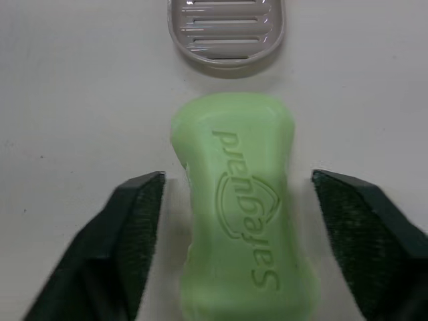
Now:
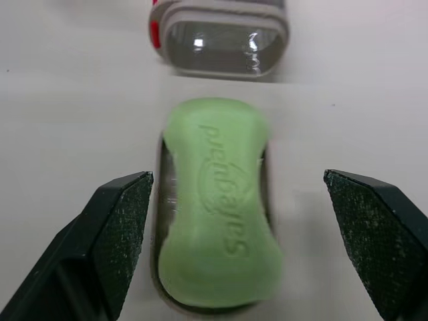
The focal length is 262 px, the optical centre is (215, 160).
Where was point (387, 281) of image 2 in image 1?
on the gripper
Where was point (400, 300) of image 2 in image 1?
on the gripper
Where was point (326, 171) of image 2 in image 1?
on the gripper
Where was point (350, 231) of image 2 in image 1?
on the gripper
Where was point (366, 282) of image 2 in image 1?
on the gripper
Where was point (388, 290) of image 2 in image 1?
on the gripper
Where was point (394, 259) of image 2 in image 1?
on the gripper
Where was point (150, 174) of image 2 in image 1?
on the gripper
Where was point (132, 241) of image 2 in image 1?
on the gripper
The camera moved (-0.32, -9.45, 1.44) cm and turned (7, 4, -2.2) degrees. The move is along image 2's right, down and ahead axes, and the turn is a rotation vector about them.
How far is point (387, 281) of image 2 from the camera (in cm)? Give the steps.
In image 1: it moves with the camera, so can't triangulate
Estimated depth ~ 6.6 cm
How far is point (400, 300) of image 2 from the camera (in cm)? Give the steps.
In image 1: it moves with the camera, so can't triangulate
Estimated depth ~ 6.2 cm
